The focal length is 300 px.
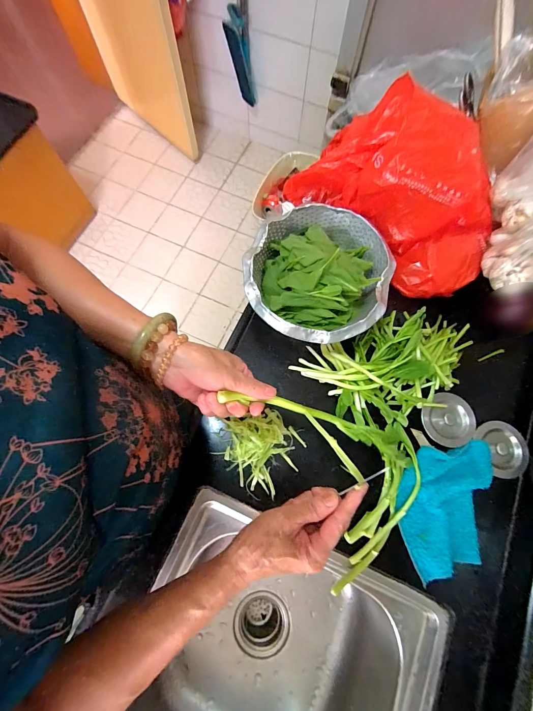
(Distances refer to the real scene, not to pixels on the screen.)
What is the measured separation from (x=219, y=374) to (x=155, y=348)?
0.074 m

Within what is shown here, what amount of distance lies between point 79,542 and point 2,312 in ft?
0.482

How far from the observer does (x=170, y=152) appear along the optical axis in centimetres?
173.8

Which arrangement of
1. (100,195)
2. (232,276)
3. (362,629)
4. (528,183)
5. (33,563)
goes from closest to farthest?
(33,563)
(528,183)
(362,629)
(232,276)
(100,195)

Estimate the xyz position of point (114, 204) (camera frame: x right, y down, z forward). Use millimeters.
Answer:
(-845, -843, 1674)

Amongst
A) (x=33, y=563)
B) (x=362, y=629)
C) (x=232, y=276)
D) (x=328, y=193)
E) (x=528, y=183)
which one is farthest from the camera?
(x=232, y=276)

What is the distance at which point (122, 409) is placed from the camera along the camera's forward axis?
0.276 m

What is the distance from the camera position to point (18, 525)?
16.3 centimetres

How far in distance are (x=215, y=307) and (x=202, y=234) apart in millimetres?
421

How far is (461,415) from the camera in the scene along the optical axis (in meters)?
0.493

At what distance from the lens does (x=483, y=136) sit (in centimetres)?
50.0

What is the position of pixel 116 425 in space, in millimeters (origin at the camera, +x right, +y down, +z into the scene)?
(-133, 62, 266)

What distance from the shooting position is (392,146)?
1.254ft

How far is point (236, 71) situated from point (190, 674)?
6.942 feet

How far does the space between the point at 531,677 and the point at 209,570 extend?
0.446 m

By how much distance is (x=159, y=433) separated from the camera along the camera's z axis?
315 mm

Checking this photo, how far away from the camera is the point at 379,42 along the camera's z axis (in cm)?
66.2

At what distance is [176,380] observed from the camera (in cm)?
33.1

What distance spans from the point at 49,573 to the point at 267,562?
0.613ft

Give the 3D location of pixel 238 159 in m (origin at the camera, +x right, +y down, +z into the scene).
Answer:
(-0.155, -1.097, 1.682)

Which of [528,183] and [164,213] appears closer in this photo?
[528,183]

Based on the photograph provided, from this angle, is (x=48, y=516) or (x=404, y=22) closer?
(x=48, y=516)

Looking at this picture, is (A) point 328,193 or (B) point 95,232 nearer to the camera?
(A) point 328,193
